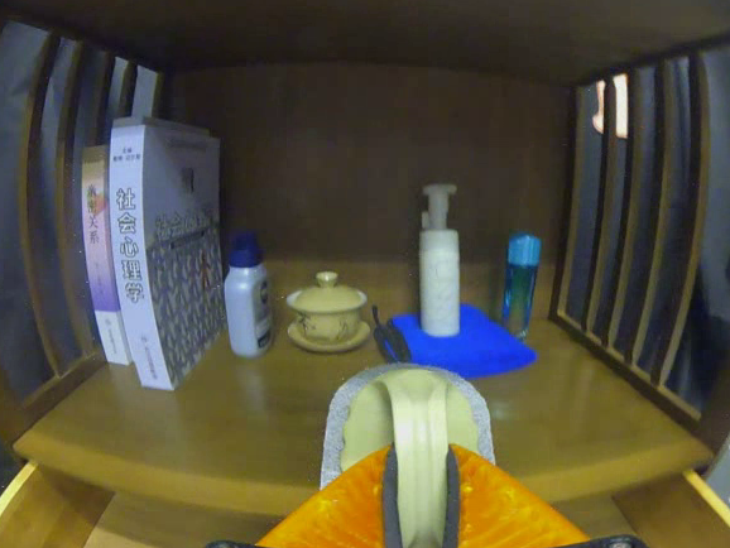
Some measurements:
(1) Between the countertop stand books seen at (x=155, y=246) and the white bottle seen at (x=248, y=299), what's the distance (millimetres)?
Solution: roughly 108 mm
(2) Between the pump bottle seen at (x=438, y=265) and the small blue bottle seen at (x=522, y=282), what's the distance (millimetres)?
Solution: roughly 92 mm
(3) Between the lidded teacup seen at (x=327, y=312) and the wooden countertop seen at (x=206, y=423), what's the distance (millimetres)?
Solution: roughly 162 mm
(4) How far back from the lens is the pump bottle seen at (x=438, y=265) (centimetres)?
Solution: roughly 42.7 cm
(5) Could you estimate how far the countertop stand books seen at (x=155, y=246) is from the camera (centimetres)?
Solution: roughly 28.3 cm
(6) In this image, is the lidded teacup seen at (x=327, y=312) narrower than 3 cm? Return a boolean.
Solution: false
